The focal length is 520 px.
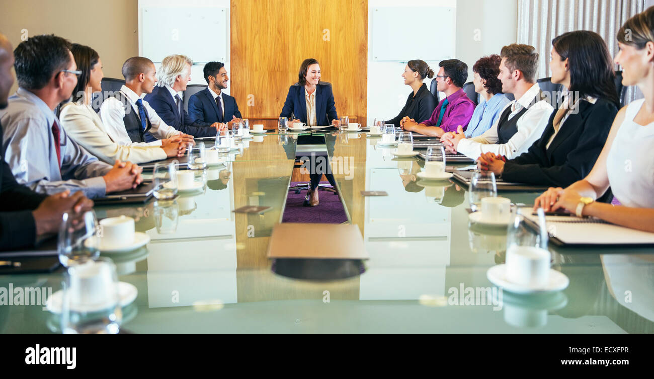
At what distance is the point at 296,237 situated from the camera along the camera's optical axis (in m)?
1.21

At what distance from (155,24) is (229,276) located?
5850mm

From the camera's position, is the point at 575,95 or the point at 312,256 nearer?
the point at 312,256

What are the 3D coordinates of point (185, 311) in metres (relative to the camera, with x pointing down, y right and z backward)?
(0.20, -0.23, -0.86)

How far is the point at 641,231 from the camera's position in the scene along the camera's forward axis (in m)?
1.26

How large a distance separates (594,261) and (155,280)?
0.88 meters

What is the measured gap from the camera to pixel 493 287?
0.94 meters

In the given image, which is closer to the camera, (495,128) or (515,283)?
(515,283)

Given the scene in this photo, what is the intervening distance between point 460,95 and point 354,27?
7.91 feet

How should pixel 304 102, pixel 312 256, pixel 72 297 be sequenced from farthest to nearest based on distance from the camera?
pixel 304 102 → pixel 312 256 → pixel 72 297

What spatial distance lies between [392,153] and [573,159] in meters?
1.08

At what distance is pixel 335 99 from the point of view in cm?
655

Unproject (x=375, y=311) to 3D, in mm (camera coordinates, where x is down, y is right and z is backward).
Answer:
(202, 80, -864)

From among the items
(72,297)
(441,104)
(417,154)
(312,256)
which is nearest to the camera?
(72,297)

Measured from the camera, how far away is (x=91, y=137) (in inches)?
101

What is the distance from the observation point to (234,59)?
6328mm

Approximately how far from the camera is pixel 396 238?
1.27m

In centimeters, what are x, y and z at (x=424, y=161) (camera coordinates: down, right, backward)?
(-14, 50, -268)

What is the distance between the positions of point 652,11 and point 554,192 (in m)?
0.61

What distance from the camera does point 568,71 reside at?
2252 millimetres

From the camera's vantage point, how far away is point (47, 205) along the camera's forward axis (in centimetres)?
123

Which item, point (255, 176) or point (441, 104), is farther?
point (441, 104)

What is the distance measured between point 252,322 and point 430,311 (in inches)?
11.4
